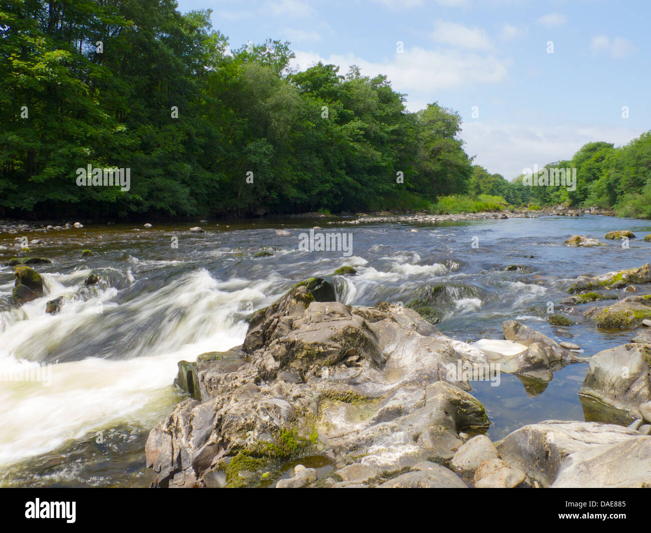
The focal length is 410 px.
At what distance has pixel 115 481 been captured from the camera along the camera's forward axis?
3.81 metres

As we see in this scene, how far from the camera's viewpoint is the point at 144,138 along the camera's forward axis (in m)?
27.0

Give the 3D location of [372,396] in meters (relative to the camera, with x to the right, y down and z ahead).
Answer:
(0.53, 1.48, 4.66)

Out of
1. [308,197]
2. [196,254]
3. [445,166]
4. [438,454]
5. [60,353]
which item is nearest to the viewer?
[438,454]

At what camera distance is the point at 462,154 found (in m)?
63.6

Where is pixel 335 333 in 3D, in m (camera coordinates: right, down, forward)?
(0.13, 0.88, 5.36)

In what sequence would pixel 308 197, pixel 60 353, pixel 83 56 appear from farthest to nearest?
pixel 308 197, pixel 83 56, pixel 60 353

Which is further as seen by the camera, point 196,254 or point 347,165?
point 347,165

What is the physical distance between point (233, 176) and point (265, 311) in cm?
3112

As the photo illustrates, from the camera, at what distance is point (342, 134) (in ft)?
150

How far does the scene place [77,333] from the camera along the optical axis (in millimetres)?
8156

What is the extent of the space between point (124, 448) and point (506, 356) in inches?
198

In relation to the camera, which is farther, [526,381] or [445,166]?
[445,166]

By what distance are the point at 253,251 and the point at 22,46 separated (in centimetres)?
1676

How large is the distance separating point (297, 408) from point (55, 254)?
13.3 metres

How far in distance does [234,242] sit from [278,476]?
628 inches

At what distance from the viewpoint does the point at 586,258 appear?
14.5 metres

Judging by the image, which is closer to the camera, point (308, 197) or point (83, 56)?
point (83, 56)

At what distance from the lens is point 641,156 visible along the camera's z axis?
6156 centimetres

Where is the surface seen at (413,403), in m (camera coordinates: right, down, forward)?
(0.91, 1.43, 4.25)

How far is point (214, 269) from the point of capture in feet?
41.2

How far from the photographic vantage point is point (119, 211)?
86.4ft

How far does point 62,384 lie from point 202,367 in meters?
2.39
